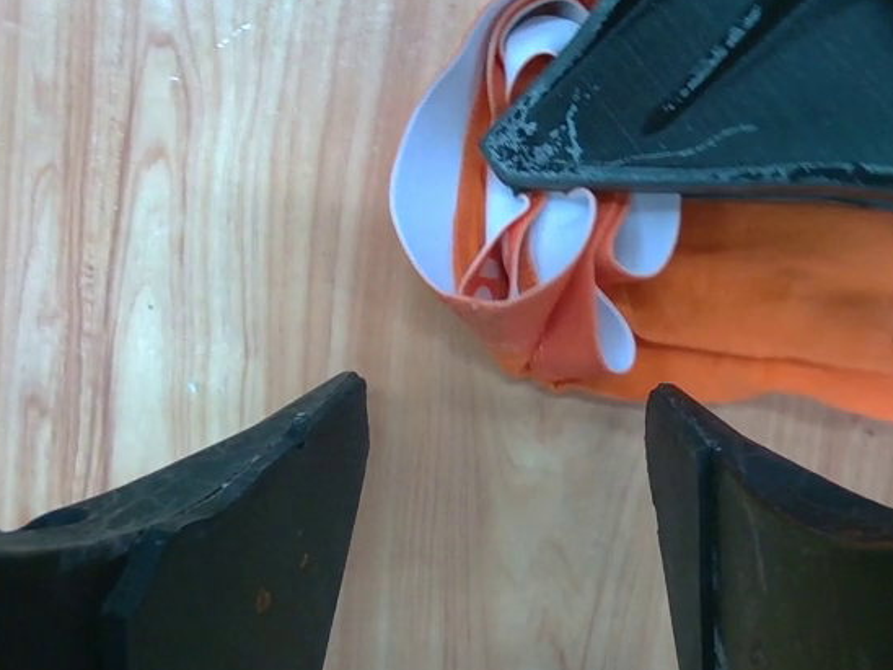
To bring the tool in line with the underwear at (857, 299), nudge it right.
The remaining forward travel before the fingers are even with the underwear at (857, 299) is 2 cm.
